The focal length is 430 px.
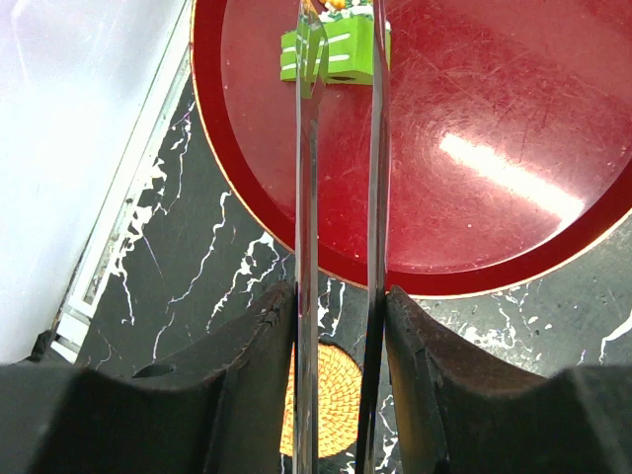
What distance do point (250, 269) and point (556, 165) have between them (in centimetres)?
22.1

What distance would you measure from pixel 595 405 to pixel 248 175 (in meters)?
0.280

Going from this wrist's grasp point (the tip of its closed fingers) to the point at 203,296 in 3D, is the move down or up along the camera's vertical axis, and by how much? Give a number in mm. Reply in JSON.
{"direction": "down", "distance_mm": 26}

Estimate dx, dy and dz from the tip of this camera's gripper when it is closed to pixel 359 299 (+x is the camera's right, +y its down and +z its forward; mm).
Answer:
(24, 26, 158)

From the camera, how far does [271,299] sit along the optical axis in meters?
0.126

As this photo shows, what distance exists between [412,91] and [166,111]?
173 mm

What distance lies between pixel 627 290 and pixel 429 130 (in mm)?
172

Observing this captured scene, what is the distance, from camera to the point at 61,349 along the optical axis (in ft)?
1.257

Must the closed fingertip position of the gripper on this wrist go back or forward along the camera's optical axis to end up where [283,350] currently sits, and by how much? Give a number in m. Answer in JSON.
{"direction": "back", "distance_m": 0.027}

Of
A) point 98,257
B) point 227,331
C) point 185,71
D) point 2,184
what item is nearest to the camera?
point 227,331

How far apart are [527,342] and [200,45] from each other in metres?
0.295

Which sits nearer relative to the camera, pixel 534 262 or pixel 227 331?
pixel 227 331

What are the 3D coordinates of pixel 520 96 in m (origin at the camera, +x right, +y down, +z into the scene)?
(0.130, -0.089, 0.262)

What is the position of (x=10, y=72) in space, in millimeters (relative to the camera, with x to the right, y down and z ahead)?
(-163, -88, 238)

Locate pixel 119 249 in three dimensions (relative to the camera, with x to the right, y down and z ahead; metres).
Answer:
(-0.149, 0.010, 0.336)

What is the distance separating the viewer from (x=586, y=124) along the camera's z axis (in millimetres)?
256

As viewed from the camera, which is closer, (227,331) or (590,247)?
(227,331)

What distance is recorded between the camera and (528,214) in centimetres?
27.1

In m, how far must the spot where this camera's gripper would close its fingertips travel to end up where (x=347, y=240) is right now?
0.150

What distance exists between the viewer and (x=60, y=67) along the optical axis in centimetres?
26.5

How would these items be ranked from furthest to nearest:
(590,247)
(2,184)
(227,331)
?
1. (2,184)
2. (590,247)
3. (227,331)

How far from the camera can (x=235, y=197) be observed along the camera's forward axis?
12.25 inches

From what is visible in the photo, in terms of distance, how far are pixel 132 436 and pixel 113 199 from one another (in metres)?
0.324

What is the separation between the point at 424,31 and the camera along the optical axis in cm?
26.7

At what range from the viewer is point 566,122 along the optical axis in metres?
0.258

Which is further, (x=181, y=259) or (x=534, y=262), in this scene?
(x=181, y=259)

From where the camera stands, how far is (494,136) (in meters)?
0.268
